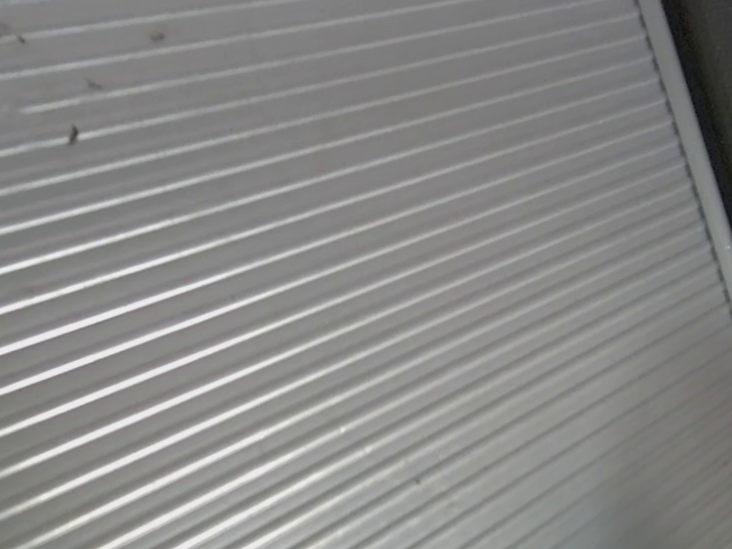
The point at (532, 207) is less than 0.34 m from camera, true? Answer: yes
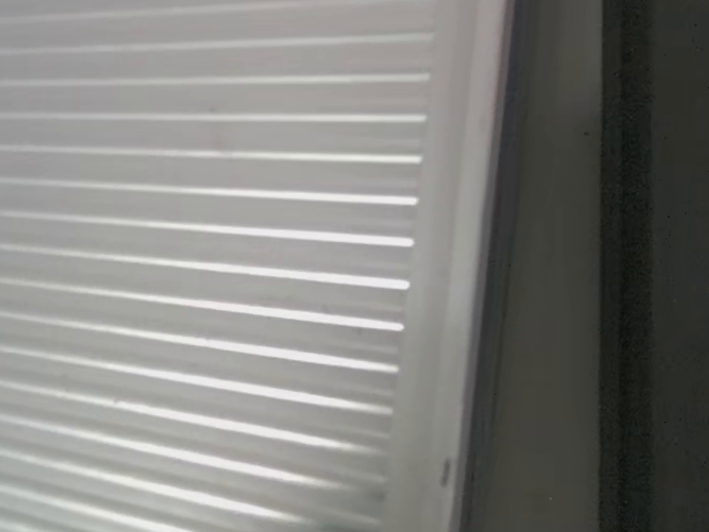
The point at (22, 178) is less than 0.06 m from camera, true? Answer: no
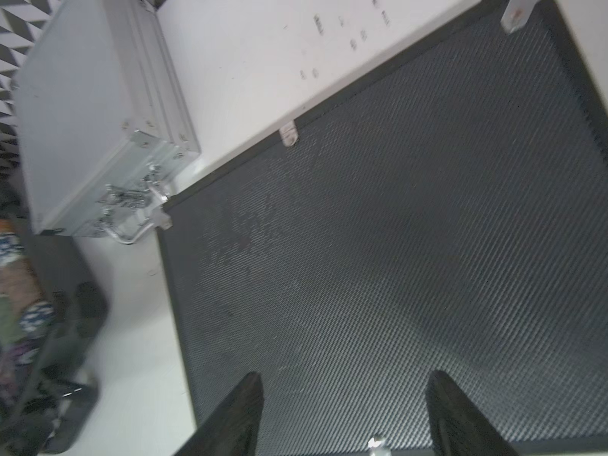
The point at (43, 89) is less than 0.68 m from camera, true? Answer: yes
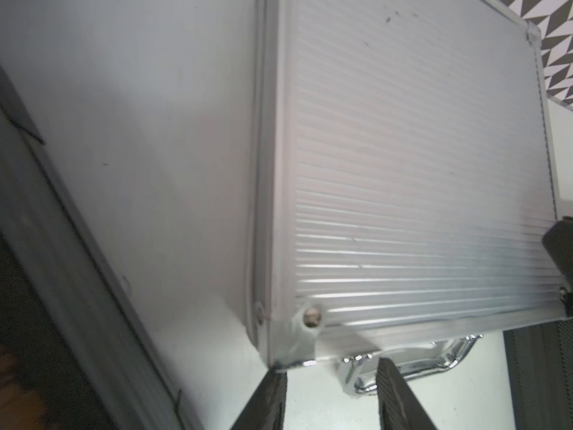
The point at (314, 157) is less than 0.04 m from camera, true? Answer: no
